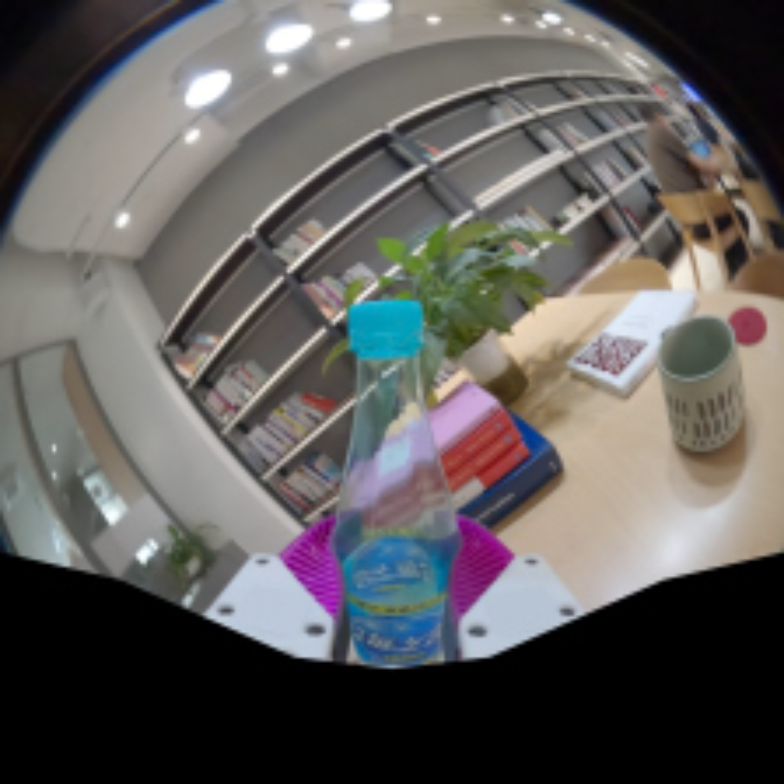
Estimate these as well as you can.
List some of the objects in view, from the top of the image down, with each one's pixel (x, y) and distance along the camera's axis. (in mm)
potted green plant: [460, 278]; 415 mm
bookshelf: [197, 330]; 1945 mm
white book: [624, 351]; 335 mm
red book: [313, 400]; 1892 mm
pink book: [467, 407]; 345 mm
red book: [495, 425]; 303 mm
red book: [509, 442]; 303 mm
blue book: [544, 463]; 293 mm
potted green plant: [187, 554]; 1679 mm

